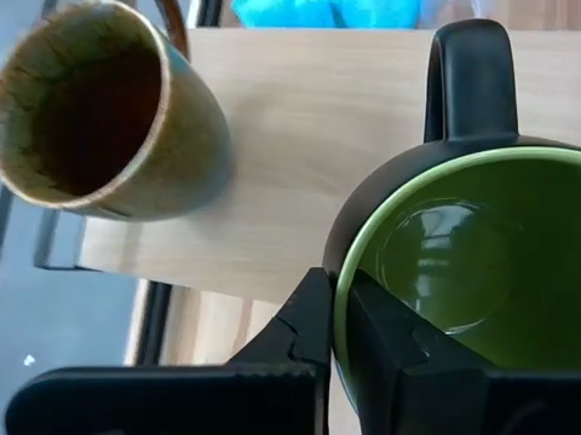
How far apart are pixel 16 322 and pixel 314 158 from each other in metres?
1.701

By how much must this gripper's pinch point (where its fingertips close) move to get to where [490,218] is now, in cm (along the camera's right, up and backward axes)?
(5.8, 2.0, -3.0)

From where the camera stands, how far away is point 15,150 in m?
0.198

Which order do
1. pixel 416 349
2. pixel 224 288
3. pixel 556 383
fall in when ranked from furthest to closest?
pixel 224 288 > pixel 416 349 > pixel 556 383

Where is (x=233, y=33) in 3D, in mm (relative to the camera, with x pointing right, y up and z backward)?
(-44, 141, -302)

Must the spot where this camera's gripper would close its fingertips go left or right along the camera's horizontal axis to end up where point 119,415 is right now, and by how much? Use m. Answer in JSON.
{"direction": "left", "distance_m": 0.030}

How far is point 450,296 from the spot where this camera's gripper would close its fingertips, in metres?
0.058

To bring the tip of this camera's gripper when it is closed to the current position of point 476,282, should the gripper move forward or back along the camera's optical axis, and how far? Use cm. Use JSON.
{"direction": "forward", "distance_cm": 3.4}

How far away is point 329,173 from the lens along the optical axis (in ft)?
0.866

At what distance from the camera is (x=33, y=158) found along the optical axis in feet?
0.672

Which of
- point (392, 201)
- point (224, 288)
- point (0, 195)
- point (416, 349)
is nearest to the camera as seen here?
point (416, 349)

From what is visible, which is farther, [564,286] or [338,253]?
[564,286]

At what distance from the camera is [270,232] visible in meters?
0.272

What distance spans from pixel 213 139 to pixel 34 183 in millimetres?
89

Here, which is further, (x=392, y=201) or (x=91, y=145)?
(x=91, y=145)

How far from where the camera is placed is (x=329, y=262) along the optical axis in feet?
0.335

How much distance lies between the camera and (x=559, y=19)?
375 mm

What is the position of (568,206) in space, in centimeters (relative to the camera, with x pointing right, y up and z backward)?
(8.2, 0.3, -11.2)

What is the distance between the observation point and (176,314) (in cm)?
43.7

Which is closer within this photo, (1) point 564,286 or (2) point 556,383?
(2) point 556,383

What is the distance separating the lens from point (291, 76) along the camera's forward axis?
0.921 ft

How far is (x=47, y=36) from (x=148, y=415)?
226 mm

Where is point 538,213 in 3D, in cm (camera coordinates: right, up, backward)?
(8.1, 0.1, -12.4)

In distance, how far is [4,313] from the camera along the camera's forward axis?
1.546 metres

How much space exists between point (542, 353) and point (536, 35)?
21.0 cm

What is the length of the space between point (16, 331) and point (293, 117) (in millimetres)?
1697

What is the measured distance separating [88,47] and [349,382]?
8.43 inches
